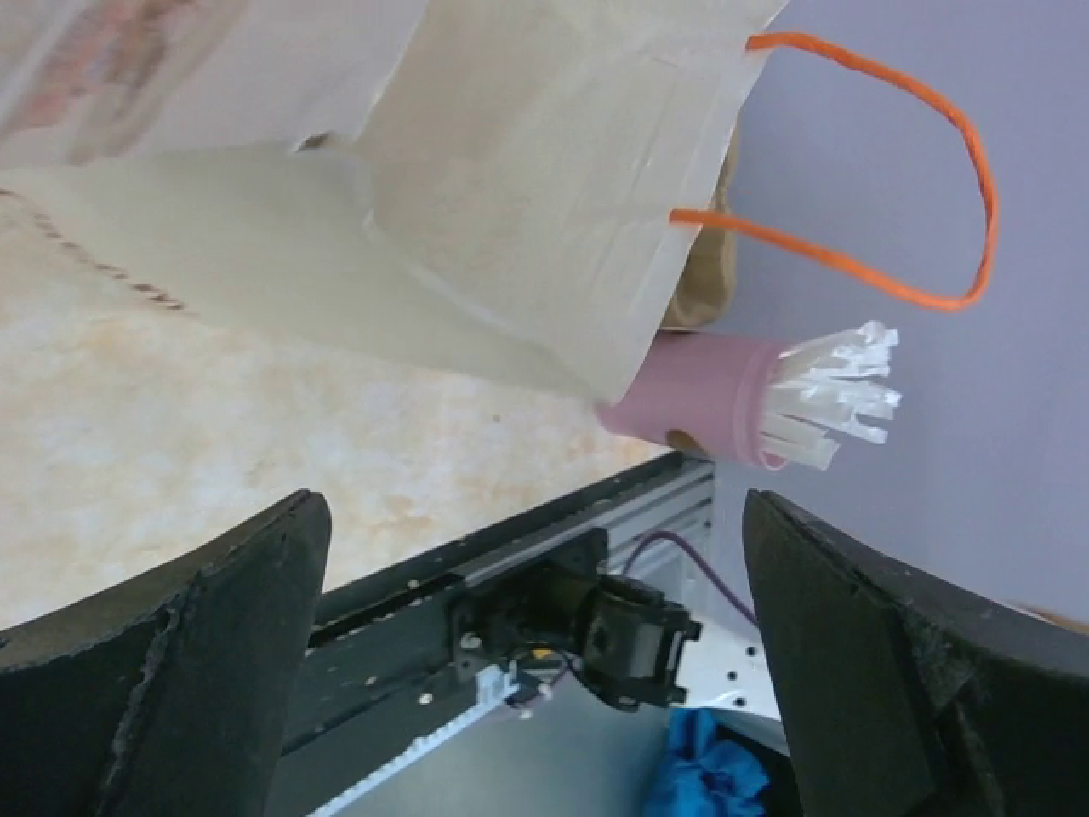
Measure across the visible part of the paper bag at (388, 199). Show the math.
True size ≈ 24.6 cm
Endpoints: (24, 199), (710, 199)
Size in the image = 710 − 24 = 686 px
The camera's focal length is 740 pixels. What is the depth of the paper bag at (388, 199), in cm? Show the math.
Distance from the camera = focal length × true size ÷ size in the image = 740 × 24.6 ÷ 686 = 26.5 cm
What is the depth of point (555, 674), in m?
0.66
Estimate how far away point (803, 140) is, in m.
0.73
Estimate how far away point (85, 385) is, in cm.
34.9
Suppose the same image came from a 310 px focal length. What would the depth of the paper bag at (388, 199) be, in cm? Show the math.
Distance from the camera = focal length × true size ÷ size in the image = 310 × 24.6 ÷ 686 = 11.1 cm
